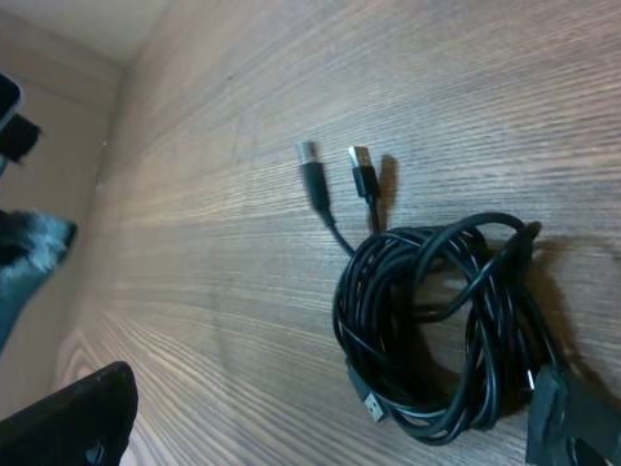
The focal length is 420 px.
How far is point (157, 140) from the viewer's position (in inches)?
23.99

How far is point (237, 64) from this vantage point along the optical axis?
0.44 m

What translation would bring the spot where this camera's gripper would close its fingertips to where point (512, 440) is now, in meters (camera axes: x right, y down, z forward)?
(0.070, 0.044, 0.059)

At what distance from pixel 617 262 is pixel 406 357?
97mm

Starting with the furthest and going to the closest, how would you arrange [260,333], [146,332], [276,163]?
[146,332], [276,163], [260,333]

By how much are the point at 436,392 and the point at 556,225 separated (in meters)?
0.09

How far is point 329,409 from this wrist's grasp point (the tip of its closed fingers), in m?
0.15

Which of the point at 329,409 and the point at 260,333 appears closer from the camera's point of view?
the point at 329,409

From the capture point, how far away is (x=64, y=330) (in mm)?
843

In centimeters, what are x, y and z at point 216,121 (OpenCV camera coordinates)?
(-9.8, -11.8, 45.1)

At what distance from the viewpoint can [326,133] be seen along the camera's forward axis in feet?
0.94

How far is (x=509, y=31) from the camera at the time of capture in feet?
0.62

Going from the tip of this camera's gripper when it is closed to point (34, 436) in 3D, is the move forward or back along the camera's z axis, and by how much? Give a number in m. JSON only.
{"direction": "back", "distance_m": 0.027}

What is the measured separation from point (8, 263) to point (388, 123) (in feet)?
0.65

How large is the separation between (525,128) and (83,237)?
0.89 meters

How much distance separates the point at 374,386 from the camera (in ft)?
0.61

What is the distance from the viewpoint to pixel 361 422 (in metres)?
0.21

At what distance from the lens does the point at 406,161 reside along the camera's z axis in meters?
0.23

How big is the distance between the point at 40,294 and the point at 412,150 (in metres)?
0.85

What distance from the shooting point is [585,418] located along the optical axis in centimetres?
7.4

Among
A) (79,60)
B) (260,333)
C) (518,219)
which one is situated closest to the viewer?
(518,219)

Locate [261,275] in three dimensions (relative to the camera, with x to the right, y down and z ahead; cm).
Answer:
(-3.5, 3.1, 31.6)

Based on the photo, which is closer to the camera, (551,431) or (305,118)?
(551,431)

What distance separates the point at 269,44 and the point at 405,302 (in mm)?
292

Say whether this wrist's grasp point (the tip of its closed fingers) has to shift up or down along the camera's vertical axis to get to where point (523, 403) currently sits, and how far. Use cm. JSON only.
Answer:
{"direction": "down", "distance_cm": 3.0}

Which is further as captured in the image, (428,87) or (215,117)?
(215,117)

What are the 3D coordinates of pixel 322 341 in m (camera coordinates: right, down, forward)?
(0.008, 0.064, 0.249)
